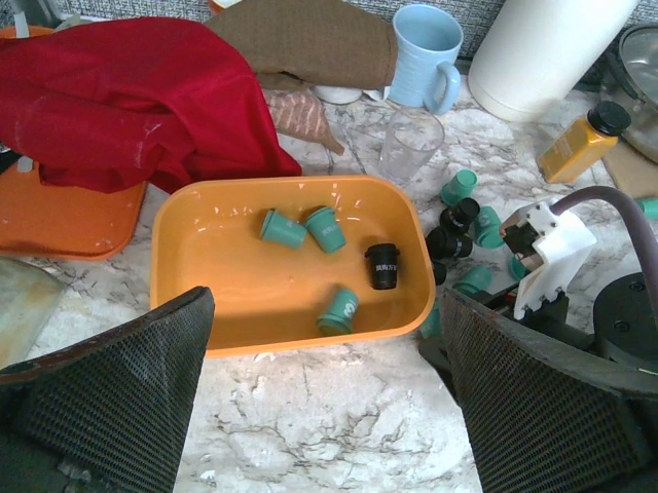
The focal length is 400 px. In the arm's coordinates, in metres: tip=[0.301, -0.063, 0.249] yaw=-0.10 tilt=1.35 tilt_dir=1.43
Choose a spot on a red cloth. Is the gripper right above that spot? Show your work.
Red cloth: at (117, 103)
Spot straight below the gripper: (279, 388)
Offset right in the image ≈ -0.171 m
Offset up in the image ≈ 0.244 m
Image right, in the arm's axes = (cos(yaw), sin(yaw)) = (cos(-0.10), sin(-0.10)) = (0.995, -0.100)
Image up, in the arm's axes = (-sin(yaw), cos(yaw)) = (0.100, 0.995)
Move = offset right × image right + offset up × image up = -0.171 × (0.995, -0.100) + 0.244 × (0.100, 0.995) = (-0.146, 0.260) m
Target = tip + move = (0.301, -0.063) + (-0.146, 0.260) = (0.155, 0.197) m
Distance to move = √((-0.146)² + 0.260²) = 0.298 m
Lined up (within 0.02 m)? 0.298 ≥ 0.02, so no
